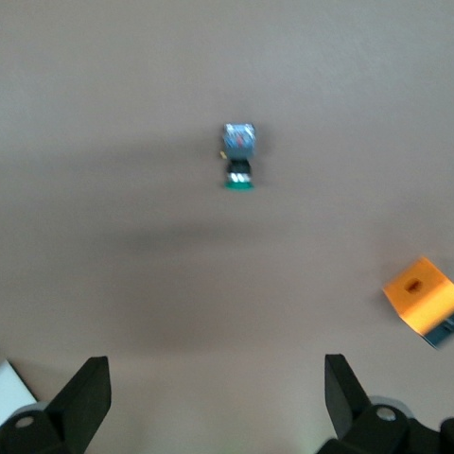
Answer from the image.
the orange block offset from fingertips along pointing direction (centimeters)	25.9
required lateral move for the button	right
the button depth estimate (centimeters)	43.7
the orange block lateral side vs the fingertips	right
